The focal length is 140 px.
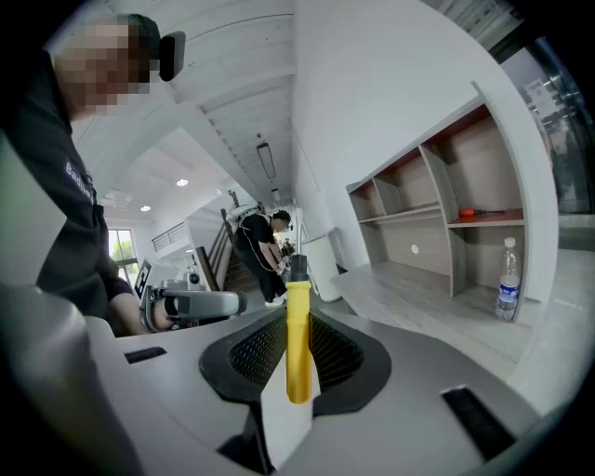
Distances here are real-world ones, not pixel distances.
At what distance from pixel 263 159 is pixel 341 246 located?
188.5 centimetres

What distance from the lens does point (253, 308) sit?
1882 mm

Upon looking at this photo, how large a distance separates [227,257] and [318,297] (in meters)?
2.903

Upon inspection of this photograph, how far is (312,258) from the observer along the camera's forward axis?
139.7 centimetres

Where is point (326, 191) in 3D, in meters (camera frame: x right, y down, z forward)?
(0.355, -0.586, 1.654)

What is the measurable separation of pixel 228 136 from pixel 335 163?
1716 mm

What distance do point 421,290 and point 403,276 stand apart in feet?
0.573

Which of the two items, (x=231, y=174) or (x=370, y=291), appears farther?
(x=231, y=174)

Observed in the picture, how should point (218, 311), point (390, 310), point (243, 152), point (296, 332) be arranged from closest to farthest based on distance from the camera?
point (296, 332) → point (218, 311) → point (390, 310) → point (243, 152)

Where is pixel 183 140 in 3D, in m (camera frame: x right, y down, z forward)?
(-2.278, -1.956, 1.994)

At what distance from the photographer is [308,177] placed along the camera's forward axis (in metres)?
2.172

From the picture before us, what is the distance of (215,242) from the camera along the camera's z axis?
10.803 ft

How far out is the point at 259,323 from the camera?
0.081 meters

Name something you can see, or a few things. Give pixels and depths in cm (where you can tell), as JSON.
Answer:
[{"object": "yellow handle", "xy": [298, 344], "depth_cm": 9.6}, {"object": "person", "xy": [263, 243]}]

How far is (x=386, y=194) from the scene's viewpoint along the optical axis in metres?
0.603

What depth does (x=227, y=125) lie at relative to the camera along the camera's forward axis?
60.10 inches

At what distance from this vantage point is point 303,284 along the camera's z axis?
4.30 inches

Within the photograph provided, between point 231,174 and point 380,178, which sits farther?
point 231,174
